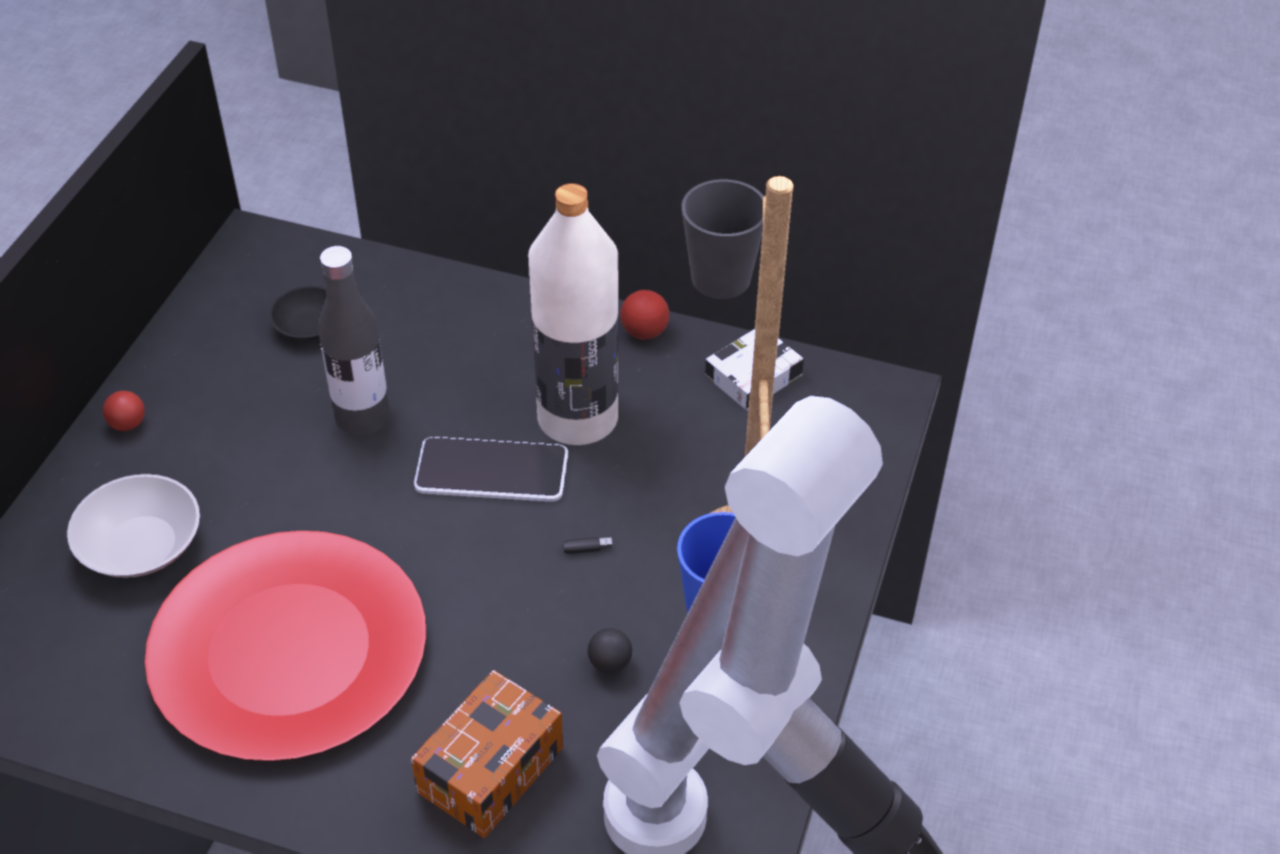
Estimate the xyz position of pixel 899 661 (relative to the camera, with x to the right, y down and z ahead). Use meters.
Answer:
(0.413, 0.374, 2.726)

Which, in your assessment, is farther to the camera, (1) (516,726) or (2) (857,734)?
(2) (857,734)

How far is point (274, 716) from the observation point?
1597 millimetres

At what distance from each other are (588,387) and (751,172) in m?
0.559

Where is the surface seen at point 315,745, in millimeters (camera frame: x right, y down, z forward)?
(-296, 291, 1562)

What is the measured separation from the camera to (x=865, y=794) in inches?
48.07

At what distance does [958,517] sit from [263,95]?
5.878 ft

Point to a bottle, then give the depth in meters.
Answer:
(351,350), 1.745 meters

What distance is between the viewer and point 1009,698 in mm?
2680

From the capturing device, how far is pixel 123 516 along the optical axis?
1753mm

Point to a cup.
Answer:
(722, 253)

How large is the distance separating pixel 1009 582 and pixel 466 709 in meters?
1.505

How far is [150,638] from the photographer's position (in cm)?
163.9

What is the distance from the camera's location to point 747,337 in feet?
6.251

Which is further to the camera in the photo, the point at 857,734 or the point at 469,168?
the point at 857,734

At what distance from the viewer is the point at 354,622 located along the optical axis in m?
1.670

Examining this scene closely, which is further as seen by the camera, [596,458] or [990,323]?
[990,323]

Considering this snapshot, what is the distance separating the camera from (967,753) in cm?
261.3

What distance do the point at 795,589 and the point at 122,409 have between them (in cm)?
96.1
